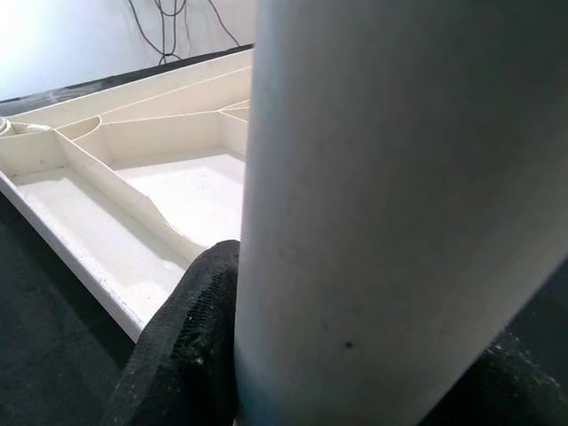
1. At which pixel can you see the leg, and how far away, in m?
column 372, row 204, 0.045 metres
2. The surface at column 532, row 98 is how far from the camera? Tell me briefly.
0.038 metres or so.
